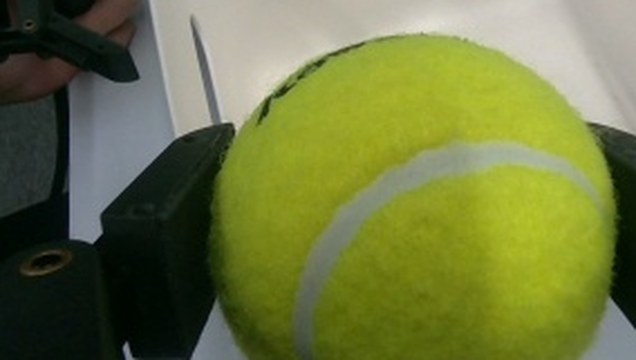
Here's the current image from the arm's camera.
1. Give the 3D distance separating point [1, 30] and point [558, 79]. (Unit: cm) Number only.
31.4
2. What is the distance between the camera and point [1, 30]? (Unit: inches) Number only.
9.6
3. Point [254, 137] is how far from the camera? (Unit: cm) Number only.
7.8
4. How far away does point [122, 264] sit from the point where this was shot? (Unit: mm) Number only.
76
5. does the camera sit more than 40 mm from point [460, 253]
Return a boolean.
True
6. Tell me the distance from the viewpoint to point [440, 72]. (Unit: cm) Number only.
7.0
